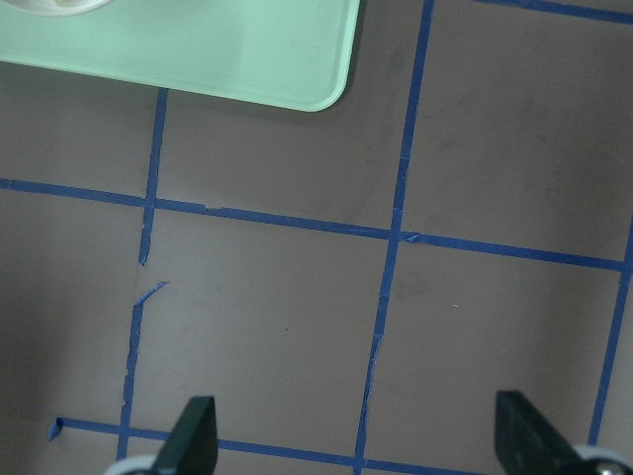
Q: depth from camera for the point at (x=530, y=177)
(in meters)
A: 0.452
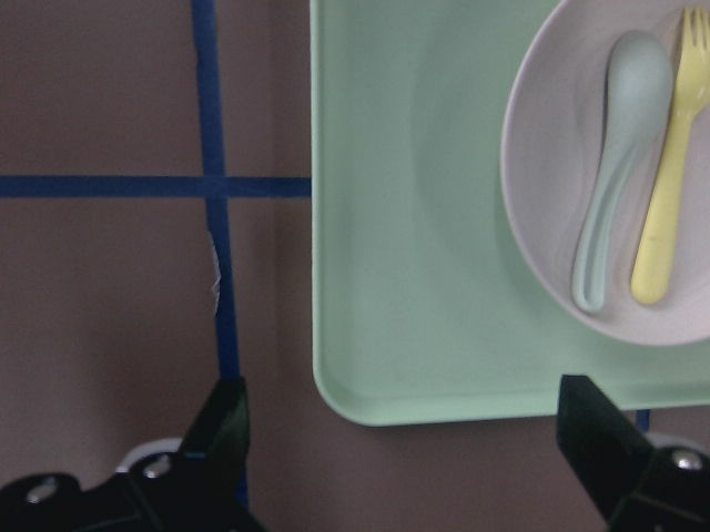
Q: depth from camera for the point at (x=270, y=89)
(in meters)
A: 0.234
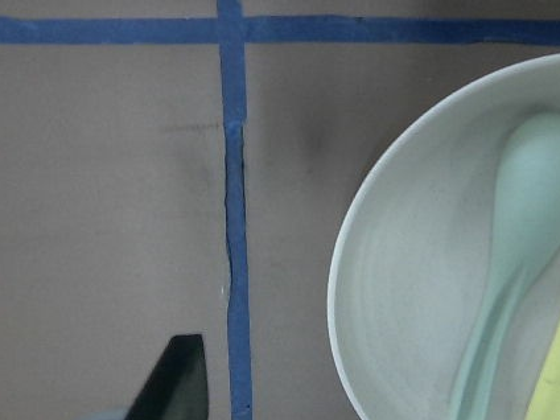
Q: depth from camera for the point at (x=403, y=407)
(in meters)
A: 0.275
